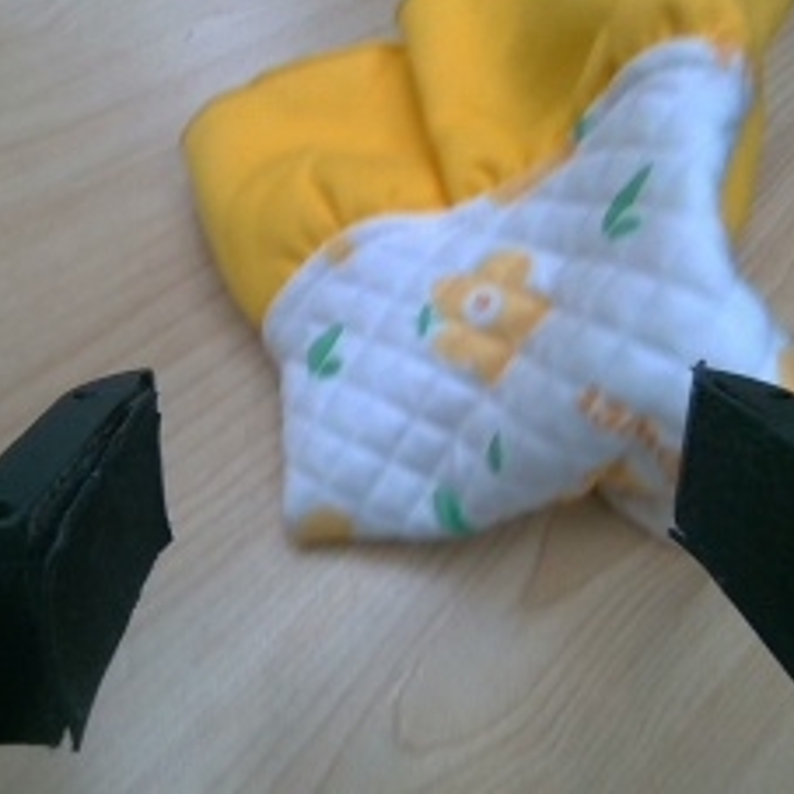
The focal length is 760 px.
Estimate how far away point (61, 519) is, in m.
0.071
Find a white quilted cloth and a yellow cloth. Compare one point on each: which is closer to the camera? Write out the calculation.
White quilted cloth: pixel (494, 330), depth ≈ 16.8 cm
Yellow cloth: pixel (383, 127), depth ≈ 21.5 cm
Comparison: 16.8 < 21.5
Closer: white quilted cloth
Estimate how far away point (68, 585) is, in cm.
7.1
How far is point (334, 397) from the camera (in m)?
0.182
